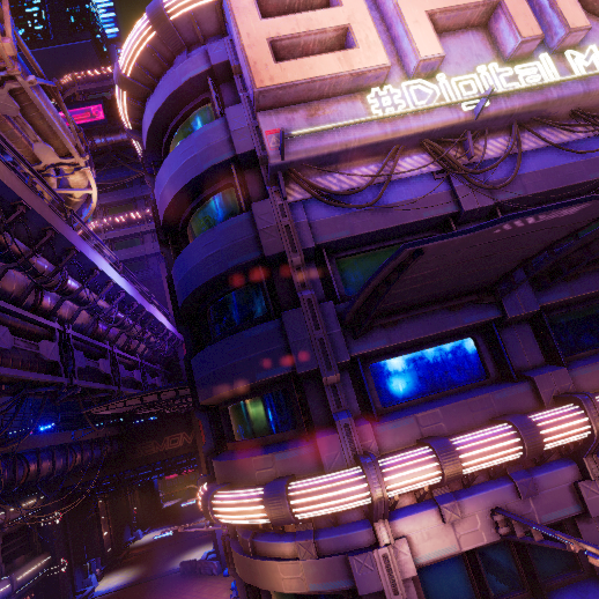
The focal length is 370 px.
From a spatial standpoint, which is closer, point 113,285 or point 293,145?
point 293,145

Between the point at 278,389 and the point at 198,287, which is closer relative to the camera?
the point at 278,389

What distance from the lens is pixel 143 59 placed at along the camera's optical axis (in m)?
11.8

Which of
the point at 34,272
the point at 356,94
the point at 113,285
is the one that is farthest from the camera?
the point at 113,285

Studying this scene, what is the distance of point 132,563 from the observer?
34083 mm

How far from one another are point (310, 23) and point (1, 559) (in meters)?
36.0

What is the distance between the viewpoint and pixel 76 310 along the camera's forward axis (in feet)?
52.5

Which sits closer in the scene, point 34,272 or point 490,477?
point 490,477

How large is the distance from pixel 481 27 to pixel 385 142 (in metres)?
4.52

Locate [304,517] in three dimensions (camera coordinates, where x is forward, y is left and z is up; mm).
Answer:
(7474, -93, -4578)

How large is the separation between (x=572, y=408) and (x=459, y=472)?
9.85ft

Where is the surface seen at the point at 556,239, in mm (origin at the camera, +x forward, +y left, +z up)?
(7475, -4851, 1094)

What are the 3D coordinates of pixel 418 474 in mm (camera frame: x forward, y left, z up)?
(7520, -2401, -3604)

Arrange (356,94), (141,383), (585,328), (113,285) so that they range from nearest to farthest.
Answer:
(356,94)
(585,328)
(113,285)
(141,383)

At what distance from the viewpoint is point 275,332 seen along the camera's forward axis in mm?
8960

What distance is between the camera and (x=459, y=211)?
1045 centimetres

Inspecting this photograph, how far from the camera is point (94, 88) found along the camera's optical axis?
47.8 metres

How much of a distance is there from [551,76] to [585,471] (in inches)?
388

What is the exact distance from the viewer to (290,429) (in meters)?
9.10

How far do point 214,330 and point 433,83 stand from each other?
8.85 metres

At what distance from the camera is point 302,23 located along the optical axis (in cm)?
951

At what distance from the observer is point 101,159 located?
44.8 m

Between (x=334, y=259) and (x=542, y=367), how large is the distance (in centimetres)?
591
